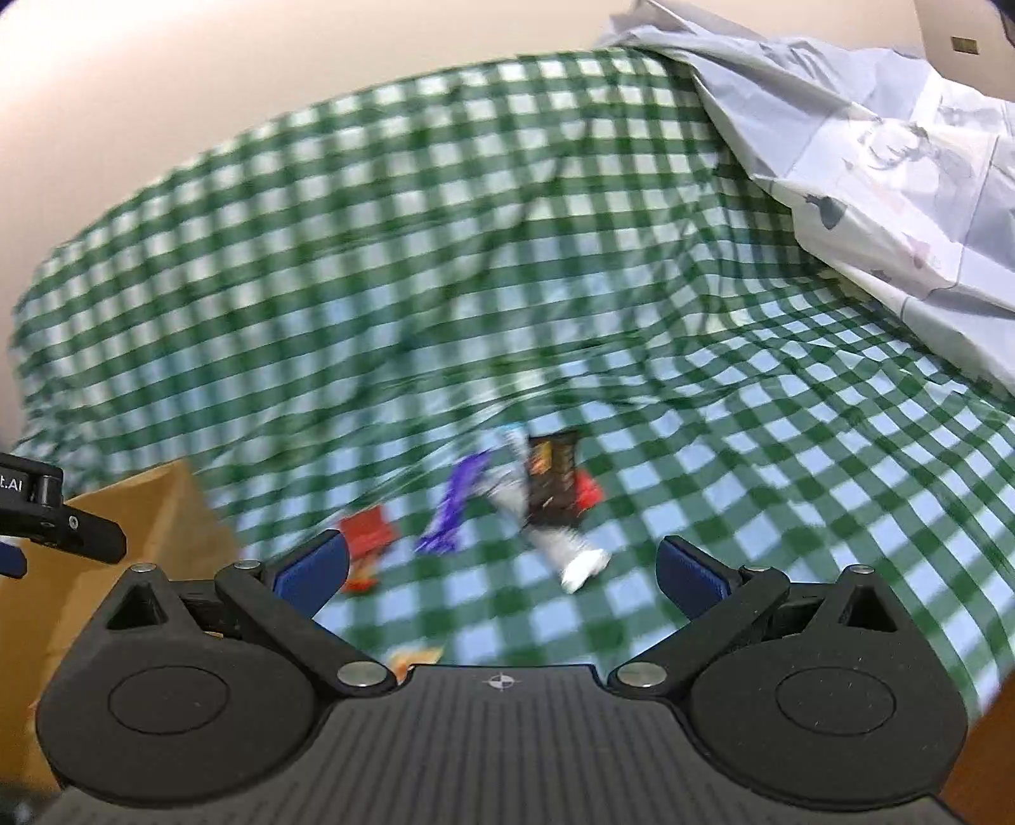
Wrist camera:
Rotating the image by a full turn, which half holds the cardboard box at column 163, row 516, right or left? left
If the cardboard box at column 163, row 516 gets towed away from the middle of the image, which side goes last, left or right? right
